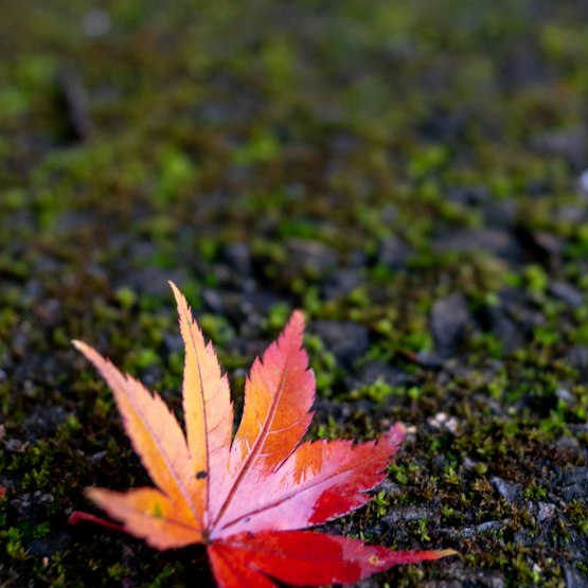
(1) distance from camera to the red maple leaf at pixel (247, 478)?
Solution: 17.8 centimetres
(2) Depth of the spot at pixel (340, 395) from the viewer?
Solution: 20.3 centimetres
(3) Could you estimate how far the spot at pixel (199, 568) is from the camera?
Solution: 17.8 centimetres
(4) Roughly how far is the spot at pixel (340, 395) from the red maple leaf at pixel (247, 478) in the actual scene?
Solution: 2.8 centimetres
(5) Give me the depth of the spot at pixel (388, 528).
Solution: 18.4 centimetres
